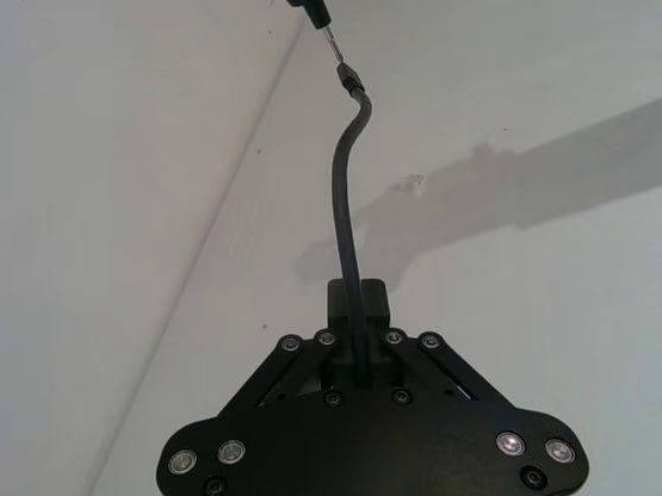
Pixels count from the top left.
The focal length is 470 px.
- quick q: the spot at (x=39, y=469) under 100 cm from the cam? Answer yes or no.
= yes
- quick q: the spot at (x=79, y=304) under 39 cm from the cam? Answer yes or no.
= no
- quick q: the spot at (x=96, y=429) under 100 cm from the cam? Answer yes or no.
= yes
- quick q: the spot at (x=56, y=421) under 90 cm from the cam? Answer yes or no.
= yes
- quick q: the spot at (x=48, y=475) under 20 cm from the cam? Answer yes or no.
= no
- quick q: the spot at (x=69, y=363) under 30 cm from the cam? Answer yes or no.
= no
